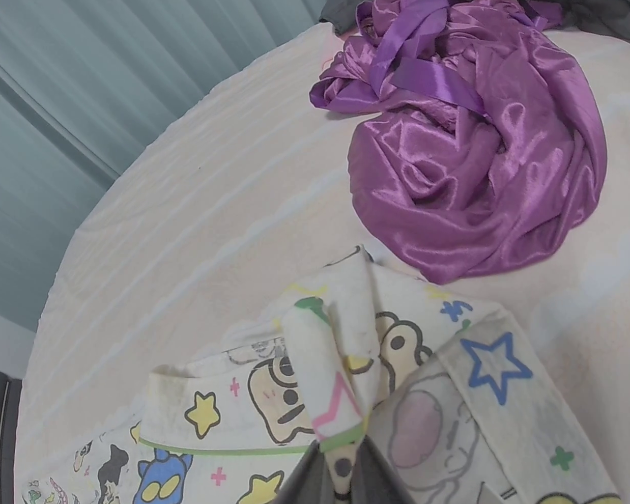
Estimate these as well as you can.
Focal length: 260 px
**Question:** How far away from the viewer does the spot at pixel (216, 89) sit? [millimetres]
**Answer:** Around 858 mm.

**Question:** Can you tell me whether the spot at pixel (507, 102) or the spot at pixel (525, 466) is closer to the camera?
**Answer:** The spot at pixel (525, 466) is the nearer one.

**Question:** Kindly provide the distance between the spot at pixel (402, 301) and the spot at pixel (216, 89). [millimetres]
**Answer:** It's about 1041 mm.

